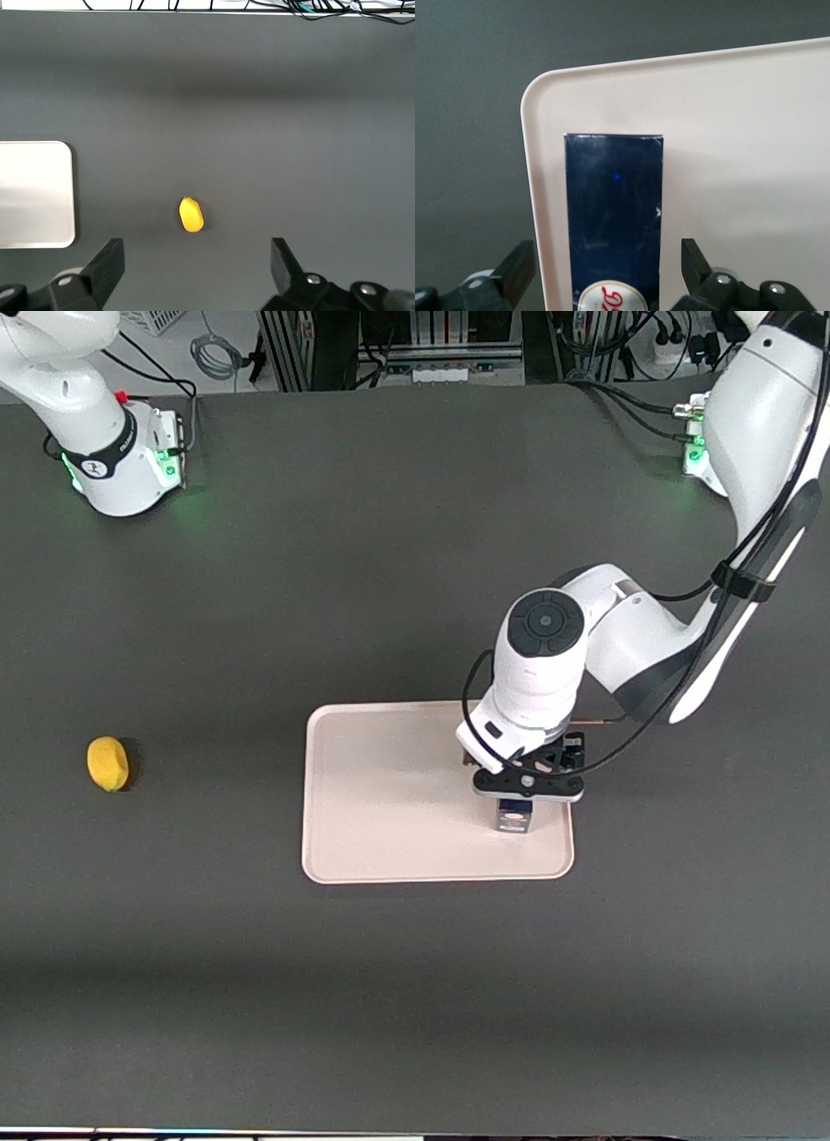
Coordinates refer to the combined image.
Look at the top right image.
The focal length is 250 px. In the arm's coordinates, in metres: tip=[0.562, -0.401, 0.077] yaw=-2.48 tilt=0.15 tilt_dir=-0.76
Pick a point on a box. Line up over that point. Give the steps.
Box: pixel (613, 207)
Where the gripper would land: (605, 239)
Error right in the image ~ 0.006 m
Error up in the image ~ 0.024 m
Image right, in the arm's axes = (cos(yaw), sin(yaw)) = (cos(-2.48), sin(-2.48)) = (-0.789, -0.614)
Image up, in the arm's axes = (-sin(yaw), cos(yaw)) = (0.614, -0.789)
Move = error right * image right + error up * image up = 0.006 * (-0.789, -0.614) + 0.024 * (0.614, -0.789) = (0.010, -0.023) m
New position = tip + move = (0.562, -0.401) + (0.010, -0.023) = (0.572, -0.424) m
Length of the move = sqrt(0.010**2 + (-0.023)**2) = 0.025 m
Already lined up (within 0.02 m)? 0.025 >= 0.02, so no
